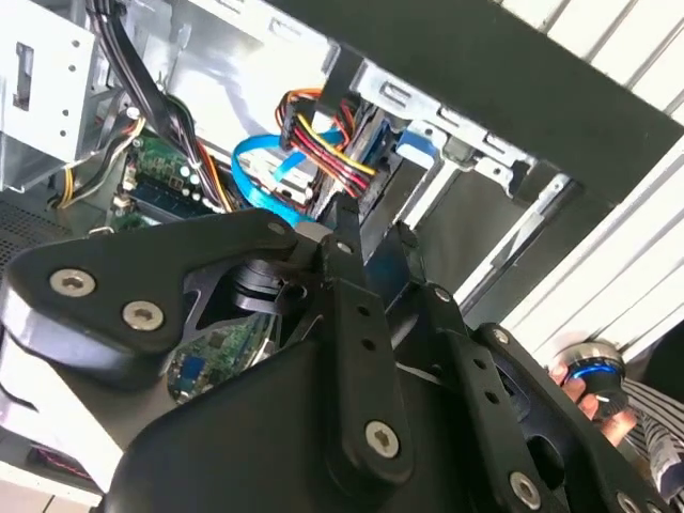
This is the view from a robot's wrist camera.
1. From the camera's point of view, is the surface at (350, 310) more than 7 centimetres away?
Yep.
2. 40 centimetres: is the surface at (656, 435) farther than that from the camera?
Yep.
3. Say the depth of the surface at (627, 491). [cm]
8.2 centimetres.
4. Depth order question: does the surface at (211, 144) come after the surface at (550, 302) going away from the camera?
Nope.
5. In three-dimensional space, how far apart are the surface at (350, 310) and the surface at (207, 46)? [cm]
29.4 centimetres.
